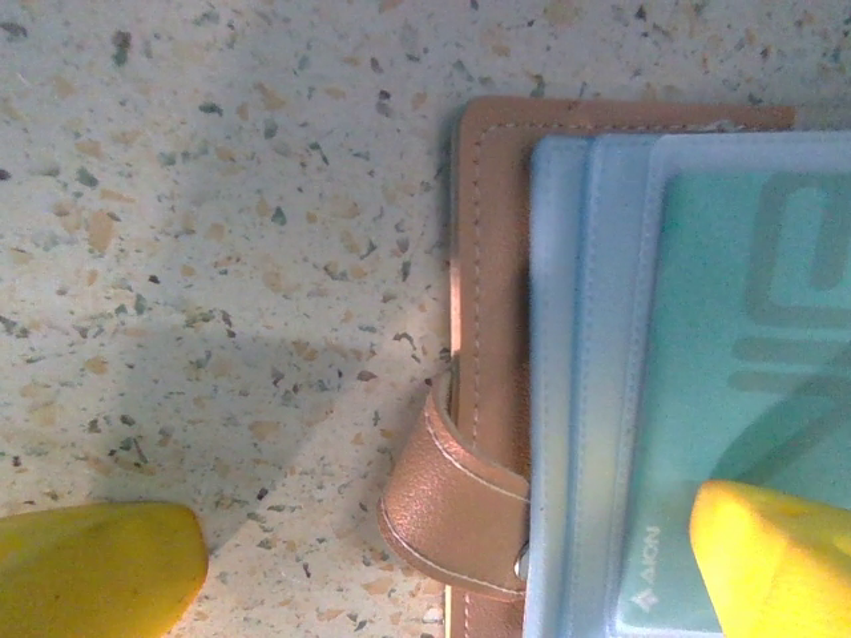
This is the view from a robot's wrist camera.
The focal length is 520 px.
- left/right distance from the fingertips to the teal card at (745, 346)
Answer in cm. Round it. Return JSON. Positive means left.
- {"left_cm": -5}
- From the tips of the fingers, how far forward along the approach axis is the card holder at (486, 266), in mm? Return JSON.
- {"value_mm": 11}
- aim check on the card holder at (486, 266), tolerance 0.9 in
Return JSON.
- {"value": false}
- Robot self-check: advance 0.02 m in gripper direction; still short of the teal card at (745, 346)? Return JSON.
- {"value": false}
